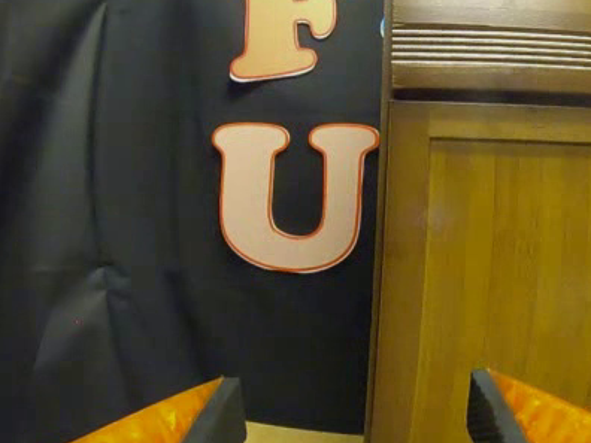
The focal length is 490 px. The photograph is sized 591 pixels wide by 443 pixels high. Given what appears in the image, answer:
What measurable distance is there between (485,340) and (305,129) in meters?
0.680

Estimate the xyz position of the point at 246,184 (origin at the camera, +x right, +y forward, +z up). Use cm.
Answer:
(-10.1, 98.0, 8.6)

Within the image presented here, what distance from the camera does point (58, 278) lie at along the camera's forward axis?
0.874m

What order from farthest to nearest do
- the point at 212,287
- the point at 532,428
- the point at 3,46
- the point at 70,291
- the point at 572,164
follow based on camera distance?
the point at 212,287, the point at 70,291, the point at 3,46, the point at 572,164, the point at 532,428

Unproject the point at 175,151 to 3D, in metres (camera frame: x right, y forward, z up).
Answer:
(-0.269, 1.026, 0.170)

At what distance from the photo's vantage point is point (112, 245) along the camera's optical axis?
979 millimetres

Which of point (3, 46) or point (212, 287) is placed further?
point (212, 287)

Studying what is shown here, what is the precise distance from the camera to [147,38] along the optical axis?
102.8 centimetres

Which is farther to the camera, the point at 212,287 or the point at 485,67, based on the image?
the point at 212,287

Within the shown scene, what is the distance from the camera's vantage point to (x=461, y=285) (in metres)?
0.368

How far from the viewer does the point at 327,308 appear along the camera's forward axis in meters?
0.968

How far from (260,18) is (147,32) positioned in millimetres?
290

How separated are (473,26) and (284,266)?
2.335 feet

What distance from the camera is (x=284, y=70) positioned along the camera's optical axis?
0.950 meters

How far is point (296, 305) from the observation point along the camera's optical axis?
0.983 metres

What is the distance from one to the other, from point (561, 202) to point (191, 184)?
80.9 centimetres

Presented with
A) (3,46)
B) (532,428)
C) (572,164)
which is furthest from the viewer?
(3,46)

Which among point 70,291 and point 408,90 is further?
point 70,291

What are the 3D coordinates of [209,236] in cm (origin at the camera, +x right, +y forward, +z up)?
(-18.5, 101.6, -3.9)

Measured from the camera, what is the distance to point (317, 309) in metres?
0.973

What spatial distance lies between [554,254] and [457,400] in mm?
166

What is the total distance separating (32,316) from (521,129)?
88.9cm

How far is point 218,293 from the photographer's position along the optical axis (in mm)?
1025
